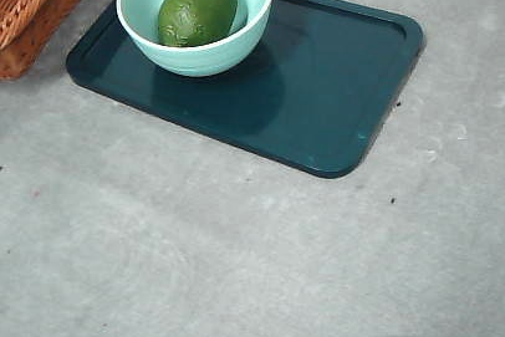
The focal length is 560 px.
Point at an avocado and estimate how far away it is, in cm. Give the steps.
Position in the image: (198, 11)
Endpoints: (161, 8), (236, 8)
Span in pixels = 236 − 161 = 75 px
Physical span ≈ 6.2 cm
Depth = focal length × physical span / span in pixels = 560 × 6.2 / 75 = 46.3 cm
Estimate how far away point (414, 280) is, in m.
0.36
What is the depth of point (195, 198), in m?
0.41
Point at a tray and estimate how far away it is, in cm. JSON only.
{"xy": [306, 102], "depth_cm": 44.0}
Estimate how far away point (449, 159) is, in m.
0.40
